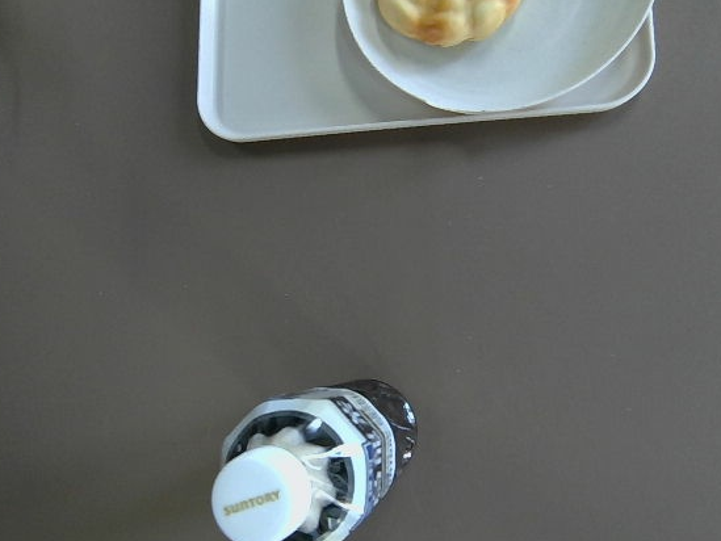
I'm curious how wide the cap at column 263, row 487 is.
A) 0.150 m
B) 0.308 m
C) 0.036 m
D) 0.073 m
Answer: C)
